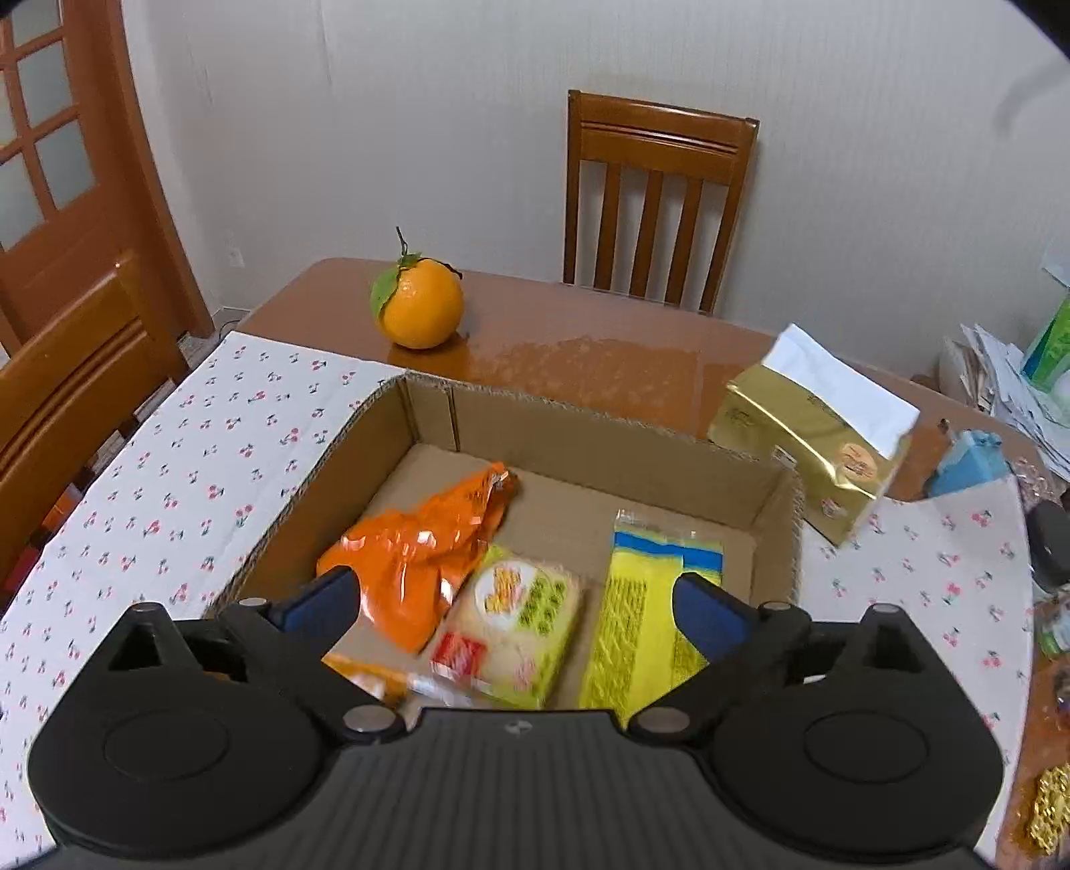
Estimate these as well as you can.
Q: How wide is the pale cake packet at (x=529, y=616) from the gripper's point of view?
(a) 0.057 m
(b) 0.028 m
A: (a) 0.057 m
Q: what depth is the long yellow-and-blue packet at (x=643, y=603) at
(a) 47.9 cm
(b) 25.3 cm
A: (b) 25.3 cm
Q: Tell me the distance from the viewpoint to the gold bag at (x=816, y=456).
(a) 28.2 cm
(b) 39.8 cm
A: (a) 28.2 cm
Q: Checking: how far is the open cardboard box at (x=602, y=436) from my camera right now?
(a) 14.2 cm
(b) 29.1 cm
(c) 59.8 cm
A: (b) 29.1 cm
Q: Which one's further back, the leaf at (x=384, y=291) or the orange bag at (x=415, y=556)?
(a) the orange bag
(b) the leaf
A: (b) the leaf
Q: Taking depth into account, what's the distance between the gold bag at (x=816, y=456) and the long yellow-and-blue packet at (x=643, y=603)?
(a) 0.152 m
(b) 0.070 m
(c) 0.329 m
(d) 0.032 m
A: (a) 0.152 m
